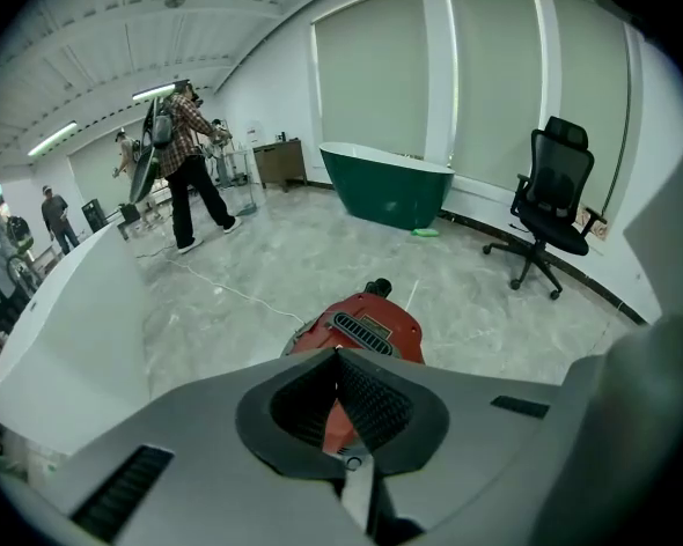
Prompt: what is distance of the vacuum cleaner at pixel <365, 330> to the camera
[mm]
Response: About 265 mm

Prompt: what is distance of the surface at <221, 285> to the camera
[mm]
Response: About 1016 mm

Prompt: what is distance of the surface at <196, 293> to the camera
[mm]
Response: About 956 mm

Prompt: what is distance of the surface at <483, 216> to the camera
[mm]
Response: About 1382 mm

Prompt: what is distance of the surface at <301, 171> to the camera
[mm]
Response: About 2590 mm

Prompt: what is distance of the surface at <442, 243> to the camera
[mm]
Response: About 1314 mm

